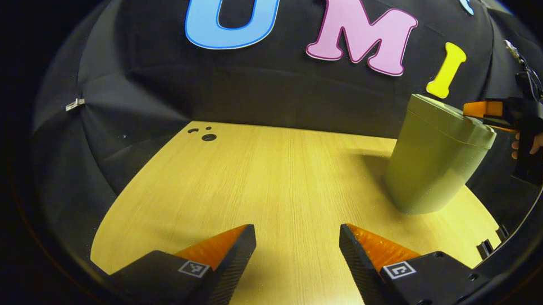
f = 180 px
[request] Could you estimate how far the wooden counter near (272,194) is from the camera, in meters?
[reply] About 0.400 meters
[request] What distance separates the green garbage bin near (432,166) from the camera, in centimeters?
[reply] About 24.6 centimeters
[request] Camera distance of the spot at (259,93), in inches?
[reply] About 23.7 inches
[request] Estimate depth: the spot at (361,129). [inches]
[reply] About 26.2 inches
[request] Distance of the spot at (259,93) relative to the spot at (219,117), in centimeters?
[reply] About 20.2 centimeters
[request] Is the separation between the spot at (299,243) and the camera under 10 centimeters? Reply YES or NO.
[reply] NO
